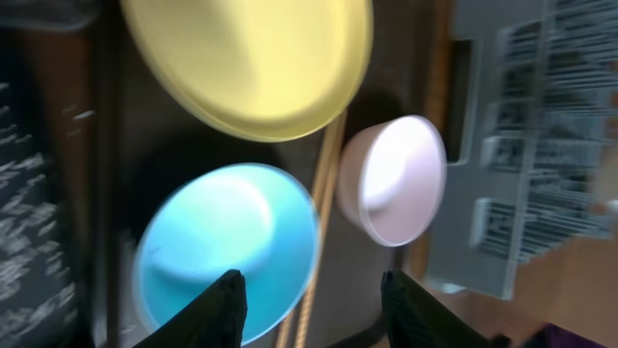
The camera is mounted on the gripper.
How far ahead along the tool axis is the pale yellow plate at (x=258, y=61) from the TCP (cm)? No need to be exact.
18

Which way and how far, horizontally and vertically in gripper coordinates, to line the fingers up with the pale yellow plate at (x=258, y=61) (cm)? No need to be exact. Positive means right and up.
[-4, 5]

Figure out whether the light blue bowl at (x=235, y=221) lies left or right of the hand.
left

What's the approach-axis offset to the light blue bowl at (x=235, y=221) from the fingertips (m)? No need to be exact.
0.13

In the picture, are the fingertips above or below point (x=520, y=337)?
above

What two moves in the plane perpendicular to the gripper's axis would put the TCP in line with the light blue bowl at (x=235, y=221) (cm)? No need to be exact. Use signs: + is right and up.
[-6, -7]

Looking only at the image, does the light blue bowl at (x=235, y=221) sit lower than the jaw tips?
no

